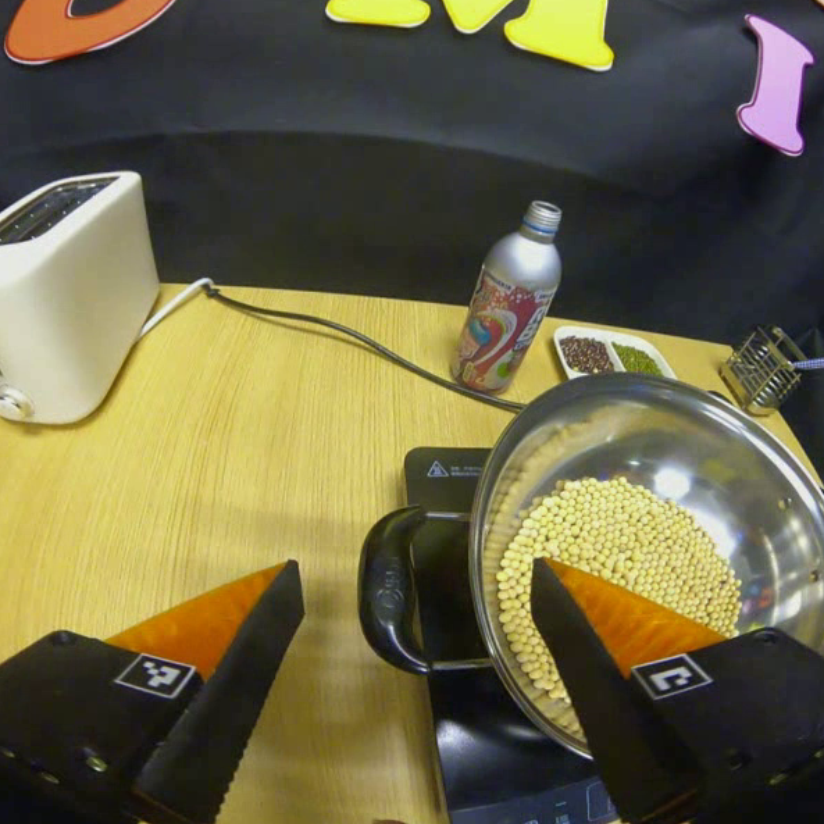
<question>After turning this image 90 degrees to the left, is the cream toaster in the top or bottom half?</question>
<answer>bottom</answer>
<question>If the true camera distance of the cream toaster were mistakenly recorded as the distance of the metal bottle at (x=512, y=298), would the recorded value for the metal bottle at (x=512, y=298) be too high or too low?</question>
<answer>too low</answer>
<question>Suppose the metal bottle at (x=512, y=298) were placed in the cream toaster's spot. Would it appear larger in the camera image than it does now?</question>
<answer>yes</answer>
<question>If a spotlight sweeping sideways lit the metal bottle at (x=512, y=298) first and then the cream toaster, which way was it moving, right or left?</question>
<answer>left</answer>
